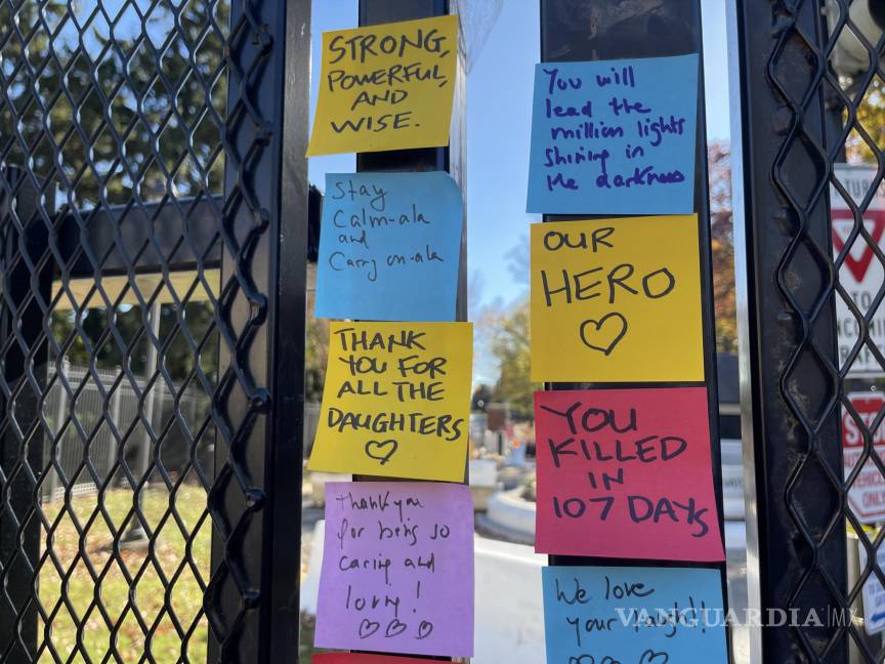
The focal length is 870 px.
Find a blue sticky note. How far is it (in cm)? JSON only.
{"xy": [614, 137], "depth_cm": 39.4}
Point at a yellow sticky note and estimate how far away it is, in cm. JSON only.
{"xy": [616, 300], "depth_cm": 38.6}
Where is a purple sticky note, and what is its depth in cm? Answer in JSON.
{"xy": [398, 568], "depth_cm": 40.8}
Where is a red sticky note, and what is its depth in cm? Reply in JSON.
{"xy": [627, 473], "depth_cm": 37.8}
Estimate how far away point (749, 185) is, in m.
0.379
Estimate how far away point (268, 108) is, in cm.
43.8
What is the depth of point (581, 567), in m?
0.381
